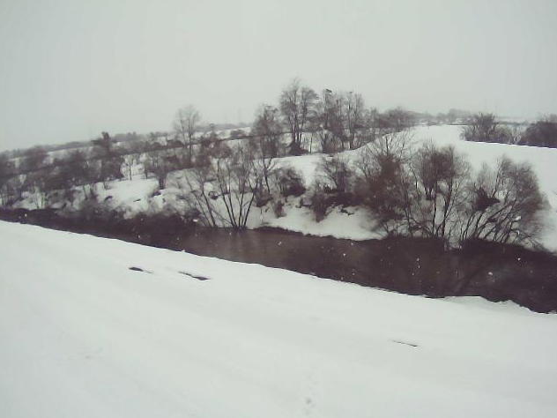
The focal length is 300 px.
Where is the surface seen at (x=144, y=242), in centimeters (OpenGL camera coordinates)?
(-1057, -269, -2369)

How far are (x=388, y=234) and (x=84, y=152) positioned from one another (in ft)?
181

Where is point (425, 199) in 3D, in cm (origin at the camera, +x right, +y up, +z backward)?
(1130, 71, -2305)

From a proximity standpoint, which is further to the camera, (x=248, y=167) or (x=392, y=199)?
(x=248, y=167)

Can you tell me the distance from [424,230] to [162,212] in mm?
21964

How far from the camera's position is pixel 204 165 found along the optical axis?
2934 centimetres

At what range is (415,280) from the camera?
16.1 meters

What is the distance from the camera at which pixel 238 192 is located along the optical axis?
29.4 m

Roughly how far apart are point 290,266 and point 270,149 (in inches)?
702

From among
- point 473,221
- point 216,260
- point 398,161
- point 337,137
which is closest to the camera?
point 216,260

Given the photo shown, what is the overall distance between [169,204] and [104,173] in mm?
19882

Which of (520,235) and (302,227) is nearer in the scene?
(520,235)

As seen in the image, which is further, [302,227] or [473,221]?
[302,227]

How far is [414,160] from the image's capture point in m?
23.3

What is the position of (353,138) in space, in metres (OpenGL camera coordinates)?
(10.18, 9.59, -40.44)

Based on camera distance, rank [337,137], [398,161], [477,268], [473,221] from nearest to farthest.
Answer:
[477,268] → [473,221] → [398,161] → [337,137]

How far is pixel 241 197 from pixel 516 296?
70.0 feet

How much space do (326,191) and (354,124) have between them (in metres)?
18.0

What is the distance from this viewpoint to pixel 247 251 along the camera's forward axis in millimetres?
22297

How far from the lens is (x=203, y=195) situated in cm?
2737

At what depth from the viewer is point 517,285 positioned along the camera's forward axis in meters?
15.5

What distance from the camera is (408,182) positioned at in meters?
23.0

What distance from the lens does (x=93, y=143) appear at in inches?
2138
